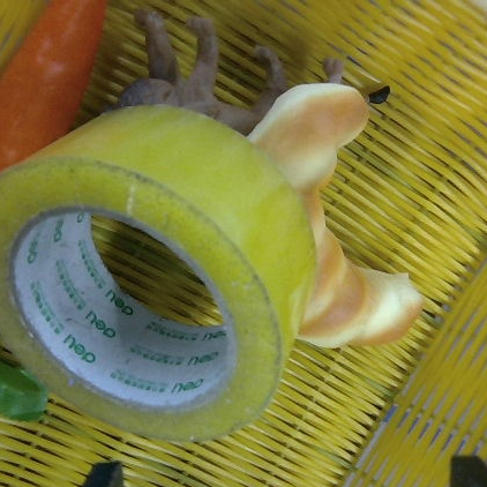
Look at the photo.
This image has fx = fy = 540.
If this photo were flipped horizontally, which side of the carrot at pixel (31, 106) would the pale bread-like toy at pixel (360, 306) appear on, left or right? Left
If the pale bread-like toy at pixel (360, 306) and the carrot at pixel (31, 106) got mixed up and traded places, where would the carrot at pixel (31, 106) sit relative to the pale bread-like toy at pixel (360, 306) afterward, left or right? Right
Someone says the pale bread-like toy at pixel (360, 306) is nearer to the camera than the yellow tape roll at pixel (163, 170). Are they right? No
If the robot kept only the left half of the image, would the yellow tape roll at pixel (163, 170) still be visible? Yes
